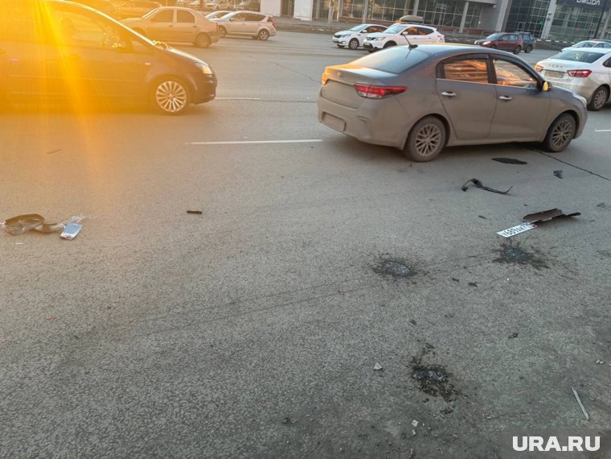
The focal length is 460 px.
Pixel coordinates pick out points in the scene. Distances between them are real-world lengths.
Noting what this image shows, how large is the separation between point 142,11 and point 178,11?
28.4 feet

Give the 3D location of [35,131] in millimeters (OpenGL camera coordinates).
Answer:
(-4317, 1563, -7410)

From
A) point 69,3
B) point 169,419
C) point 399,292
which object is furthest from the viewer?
point 69,3

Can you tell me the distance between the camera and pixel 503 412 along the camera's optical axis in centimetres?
281

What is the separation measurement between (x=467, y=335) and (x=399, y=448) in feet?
4.03

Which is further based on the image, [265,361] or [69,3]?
[69,3]

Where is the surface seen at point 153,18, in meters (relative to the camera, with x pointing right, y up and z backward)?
(-6.98, 9.66, -21.20)

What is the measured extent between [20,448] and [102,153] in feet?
16.6

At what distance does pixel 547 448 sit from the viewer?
2.63 m

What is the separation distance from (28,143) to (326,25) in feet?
167

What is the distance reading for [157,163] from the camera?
650 cm

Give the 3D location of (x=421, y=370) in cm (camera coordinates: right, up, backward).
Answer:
(77, -94, -309)

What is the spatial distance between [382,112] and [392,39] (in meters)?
22.4

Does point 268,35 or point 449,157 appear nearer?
point 449,157

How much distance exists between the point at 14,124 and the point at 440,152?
725 cm

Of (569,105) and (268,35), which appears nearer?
(569,105)

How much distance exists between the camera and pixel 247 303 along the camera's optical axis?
11.9ft

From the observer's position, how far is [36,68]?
8172 millimetres

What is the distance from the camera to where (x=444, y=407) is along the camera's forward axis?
9.20 ft

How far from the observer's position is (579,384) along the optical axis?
3080mm

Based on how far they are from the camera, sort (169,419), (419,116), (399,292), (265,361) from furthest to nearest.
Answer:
(419,116) > (399,292) > (265,361) > (169,419)

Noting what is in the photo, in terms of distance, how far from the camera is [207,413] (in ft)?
8.71

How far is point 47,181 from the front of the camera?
18.2 ft
